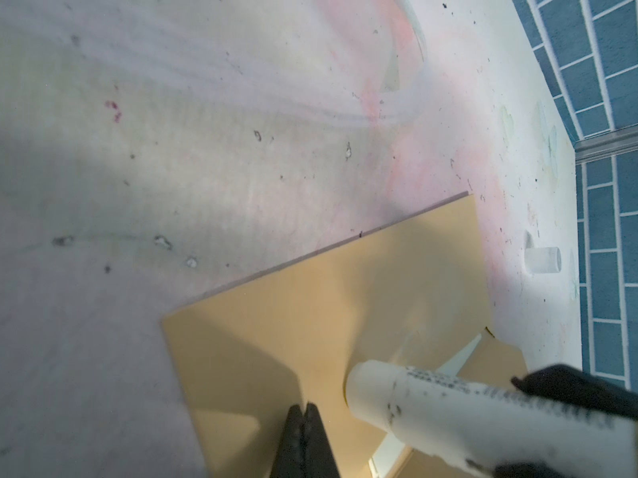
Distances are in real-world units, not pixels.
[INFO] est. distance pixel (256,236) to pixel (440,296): 13.2 cm
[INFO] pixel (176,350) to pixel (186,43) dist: 8.7 cm
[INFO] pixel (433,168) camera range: 18.4 cm
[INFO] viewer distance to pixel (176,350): 7.2 cm
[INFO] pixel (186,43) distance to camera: 8.5 cm
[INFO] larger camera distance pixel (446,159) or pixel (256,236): pixel (446,159)
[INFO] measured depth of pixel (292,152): 10.8 cm
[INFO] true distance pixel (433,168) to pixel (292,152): 11.4 cm
